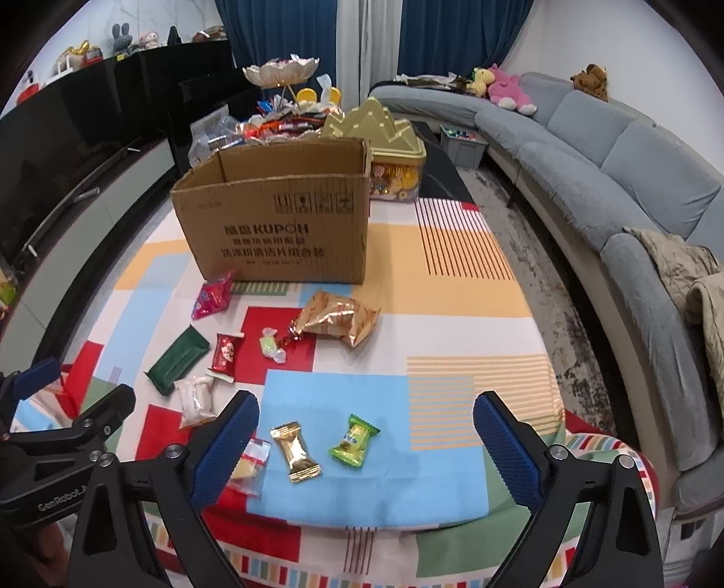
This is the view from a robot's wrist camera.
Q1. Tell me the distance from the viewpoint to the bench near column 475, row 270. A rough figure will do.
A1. Approx. 39 centimetres.

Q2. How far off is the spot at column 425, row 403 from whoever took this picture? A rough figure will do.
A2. Approx. 27 centimetres.

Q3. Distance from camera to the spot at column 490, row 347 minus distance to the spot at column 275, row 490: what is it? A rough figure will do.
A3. Approx. 10 centimetres.

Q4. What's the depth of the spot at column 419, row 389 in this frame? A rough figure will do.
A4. Approx. 28 centimetres.

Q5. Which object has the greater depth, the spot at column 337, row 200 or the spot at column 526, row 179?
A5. The spot at column 526, row 179.

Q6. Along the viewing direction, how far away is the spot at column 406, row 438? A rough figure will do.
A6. Approx. 24 centimetres.

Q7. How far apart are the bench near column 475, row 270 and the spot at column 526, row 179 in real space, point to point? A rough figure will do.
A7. Approx. 103 centimetres.

